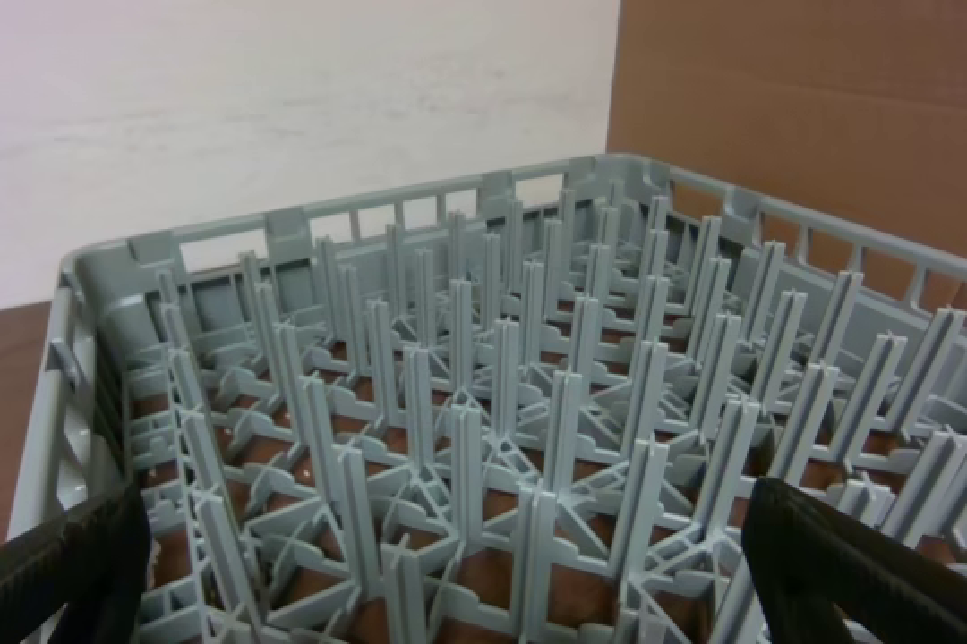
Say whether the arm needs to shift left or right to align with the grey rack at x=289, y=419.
left
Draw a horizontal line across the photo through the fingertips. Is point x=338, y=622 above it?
no
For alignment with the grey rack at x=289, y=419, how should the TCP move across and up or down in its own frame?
left 10.2 centimeters / down 13.7 centimeters
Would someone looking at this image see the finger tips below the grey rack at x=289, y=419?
yes
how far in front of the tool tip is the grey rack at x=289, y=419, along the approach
23.3 centimeters
